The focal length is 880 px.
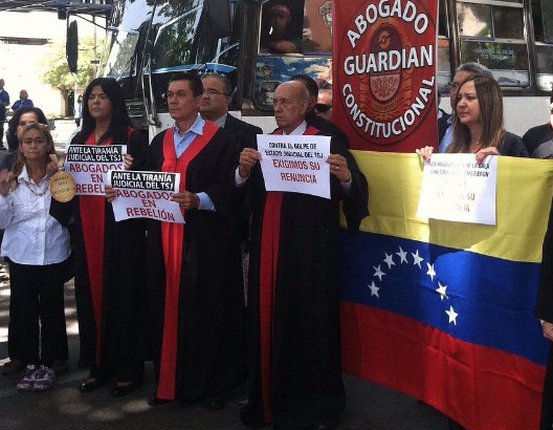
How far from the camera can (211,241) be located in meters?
5.26

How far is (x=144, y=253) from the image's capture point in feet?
18.2

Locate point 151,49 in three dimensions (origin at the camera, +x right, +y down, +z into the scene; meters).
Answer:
(-1.21, -1.59, 8.48)

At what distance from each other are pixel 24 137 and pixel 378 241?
2350 millimetres

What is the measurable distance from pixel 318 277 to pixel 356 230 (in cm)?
36

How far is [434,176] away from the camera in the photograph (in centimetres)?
452

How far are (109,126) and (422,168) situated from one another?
2.07 m

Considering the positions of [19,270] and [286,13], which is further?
[286,13]

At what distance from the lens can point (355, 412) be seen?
205 inches

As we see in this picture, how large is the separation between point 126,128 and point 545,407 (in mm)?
3131

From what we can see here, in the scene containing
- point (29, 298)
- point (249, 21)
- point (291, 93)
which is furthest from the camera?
point (249, 21)

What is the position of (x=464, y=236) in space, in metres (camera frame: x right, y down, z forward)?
(0.94, 0.11, 4.41)

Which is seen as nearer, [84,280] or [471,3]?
[84,280]

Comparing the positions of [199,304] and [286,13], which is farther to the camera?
[286,13]

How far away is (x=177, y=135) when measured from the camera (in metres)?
5.34

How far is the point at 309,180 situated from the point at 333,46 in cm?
110

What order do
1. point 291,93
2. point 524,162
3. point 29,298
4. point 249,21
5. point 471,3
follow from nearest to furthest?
point 524,162
point 291,93
point 29,298
point 249,21
point 471,3

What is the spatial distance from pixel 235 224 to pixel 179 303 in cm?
57

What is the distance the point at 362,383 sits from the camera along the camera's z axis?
580 centimetres

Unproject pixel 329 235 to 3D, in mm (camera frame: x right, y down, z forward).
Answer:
(291, 112, 4859)

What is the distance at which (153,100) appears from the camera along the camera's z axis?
8.19 meters

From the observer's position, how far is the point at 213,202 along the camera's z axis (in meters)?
5.10

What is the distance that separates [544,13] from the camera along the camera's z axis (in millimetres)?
10315
